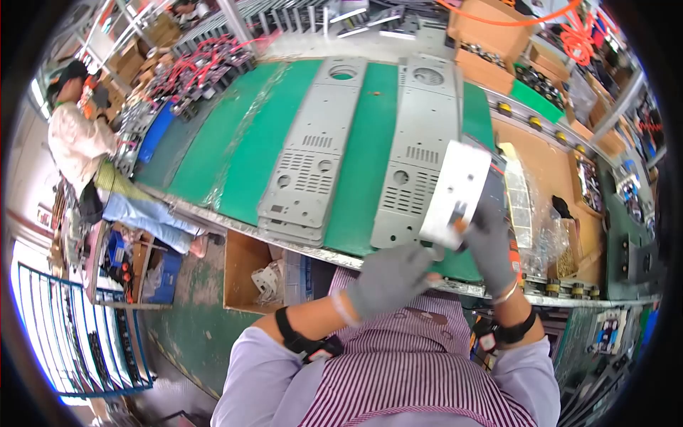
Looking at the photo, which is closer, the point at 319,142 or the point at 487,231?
the point at 487,231

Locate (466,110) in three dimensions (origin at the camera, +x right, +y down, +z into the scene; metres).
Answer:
(0.358, -0.282, 0.494)

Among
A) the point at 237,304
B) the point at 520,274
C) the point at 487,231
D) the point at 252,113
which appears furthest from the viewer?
the point at 237,304

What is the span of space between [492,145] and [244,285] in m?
1.06

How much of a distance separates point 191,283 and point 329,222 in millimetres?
1401

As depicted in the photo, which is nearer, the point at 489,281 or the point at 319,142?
the point at 489,281

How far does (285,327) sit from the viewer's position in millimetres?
275

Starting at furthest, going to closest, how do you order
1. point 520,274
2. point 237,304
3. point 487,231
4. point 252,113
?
point 237,304, point 252,113, point 520,274, point 487,231

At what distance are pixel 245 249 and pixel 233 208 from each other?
1.651 feet

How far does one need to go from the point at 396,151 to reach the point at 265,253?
92.6cm

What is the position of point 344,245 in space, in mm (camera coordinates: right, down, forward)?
(11, 71, 443)

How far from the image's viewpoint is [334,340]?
294 millimetres

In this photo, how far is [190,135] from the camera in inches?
24.22

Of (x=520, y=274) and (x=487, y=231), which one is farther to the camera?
(x=520, y=274)

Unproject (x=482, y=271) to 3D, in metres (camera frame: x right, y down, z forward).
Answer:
(0.190, 0.081, 0.238)

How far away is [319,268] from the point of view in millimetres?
610

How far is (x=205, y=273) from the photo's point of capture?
125.3 centimetres

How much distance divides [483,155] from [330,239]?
318 mm

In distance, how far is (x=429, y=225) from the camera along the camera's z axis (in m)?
0.29

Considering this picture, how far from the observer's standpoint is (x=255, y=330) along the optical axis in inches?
10.27

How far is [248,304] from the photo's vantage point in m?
0.86

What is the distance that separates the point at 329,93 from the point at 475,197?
0.46 m

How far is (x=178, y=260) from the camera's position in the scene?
1.31 meters
